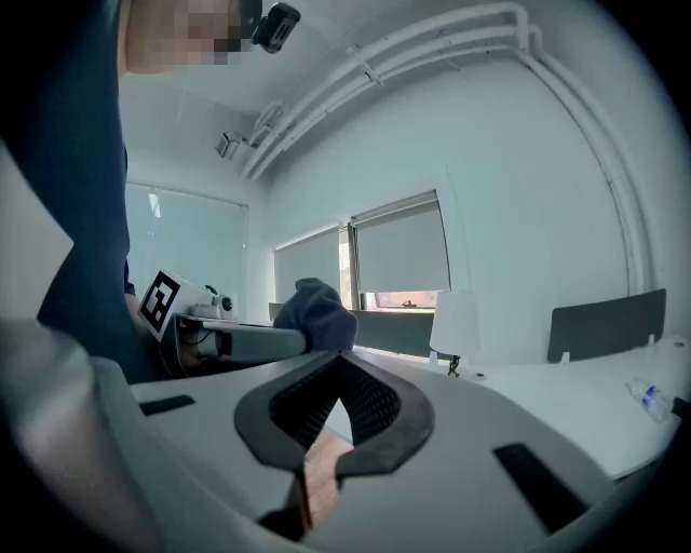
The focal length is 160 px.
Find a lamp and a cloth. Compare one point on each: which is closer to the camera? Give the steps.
Lamp: pixel (454, 323), depth ≈ 41.6 cm
Cloth: pixel (314, 314), depth ≈ 14.5 cm
Compare the depths: 14.5 < 41.6
Closer: cloth
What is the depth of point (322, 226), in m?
1.52
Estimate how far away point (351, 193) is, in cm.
121.0
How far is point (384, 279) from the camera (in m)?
1.21
